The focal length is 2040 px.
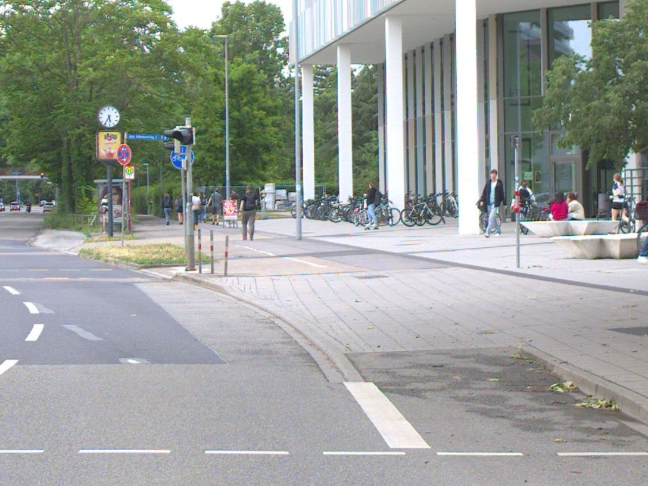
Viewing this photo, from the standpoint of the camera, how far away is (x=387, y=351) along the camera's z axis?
20.2 meters

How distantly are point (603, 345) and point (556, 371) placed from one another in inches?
66.4

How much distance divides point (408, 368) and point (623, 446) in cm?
540

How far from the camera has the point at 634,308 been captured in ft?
79.6

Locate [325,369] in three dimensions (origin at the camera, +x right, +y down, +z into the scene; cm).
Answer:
(1, 113, 1831)

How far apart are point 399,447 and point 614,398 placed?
363 centimetres

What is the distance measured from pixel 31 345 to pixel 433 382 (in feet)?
18.7

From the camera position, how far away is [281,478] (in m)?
11.2

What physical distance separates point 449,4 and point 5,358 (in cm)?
5714

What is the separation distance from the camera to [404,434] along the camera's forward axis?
13321mm

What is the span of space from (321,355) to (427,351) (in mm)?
1058

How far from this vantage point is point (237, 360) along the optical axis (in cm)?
1917

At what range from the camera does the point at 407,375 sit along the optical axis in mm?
17525

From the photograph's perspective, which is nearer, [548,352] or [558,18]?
[548,352]

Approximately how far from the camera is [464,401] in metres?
15.4

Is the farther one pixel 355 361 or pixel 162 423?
pixel 355 361

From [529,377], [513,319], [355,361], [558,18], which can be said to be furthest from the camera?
[558,18]

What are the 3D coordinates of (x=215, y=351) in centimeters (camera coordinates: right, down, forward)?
(-109, 108, 2056)

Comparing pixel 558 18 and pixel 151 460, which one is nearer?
pixel 151 460

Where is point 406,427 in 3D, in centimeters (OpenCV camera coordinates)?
(55, 122, 1370)

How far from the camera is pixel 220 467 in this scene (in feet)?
37.9

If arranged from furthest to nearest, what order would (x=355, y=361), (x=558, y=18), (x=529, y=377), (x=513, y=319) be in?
(x=558, y=18) → (x=513, y=319) → (x=355, y=361) → (x=529, y=377)

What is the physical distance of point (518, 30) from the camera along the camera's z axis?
78682 mm
